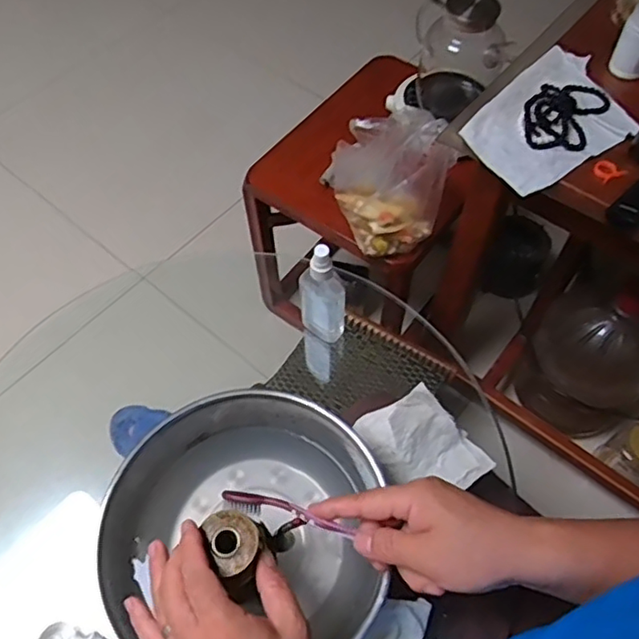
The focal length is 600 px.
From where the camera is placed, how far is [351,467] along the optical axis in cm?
56.2

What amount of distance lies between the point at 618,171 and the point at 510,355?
2.031 ft

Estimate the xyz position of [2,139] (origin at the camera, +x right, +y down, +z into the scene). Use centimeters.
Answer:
(-96.6, -55.0, 182.8)

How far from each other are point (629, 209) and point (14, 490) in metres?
1.31

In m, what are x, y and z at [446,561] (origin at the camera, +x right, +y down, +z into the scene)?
(0.086, 0.164, 0.407)

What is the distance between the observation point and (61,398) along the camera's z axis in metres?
1.37

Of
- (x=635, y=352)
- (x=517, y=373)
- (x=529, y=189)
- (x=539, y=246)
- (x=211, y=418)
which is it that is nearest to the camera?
(x=211, y=418)

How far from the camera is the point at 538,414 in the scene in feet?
3.96

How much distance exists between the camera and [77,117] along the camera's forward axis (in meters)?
2.13

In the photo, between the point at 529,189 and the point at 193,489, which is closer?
the point at 193,489

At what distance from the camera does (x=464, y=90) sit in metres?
1.05

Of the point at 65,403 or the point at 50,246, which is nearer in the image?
the point at 65,403

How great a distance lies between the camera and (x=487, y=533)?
40.3cm

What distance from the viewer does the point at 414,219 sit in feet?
3.17

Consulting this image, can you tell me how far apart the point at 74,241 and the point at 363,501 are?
140.1 centimetres

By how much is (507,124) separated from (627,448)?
72.9 cm

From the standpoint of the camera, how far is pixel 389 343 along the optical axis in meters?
1.09

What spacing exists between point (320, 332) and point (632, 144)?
1.422ft

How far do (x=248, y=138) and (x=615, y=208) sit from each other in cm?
183.3

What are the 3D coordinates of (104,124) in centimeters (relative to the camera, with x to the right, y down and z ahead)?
(-78.1, -70.9, 217.2)

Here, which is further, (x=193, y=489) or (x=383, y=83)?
(x=383, y=83)

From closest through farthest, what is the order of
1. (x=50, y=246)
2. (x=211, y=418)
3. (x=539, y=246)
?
(x=211, y=418) < (x=539, y=246) < (x=50, y=246)

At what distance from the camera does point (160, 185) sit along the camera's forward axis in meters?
1.82
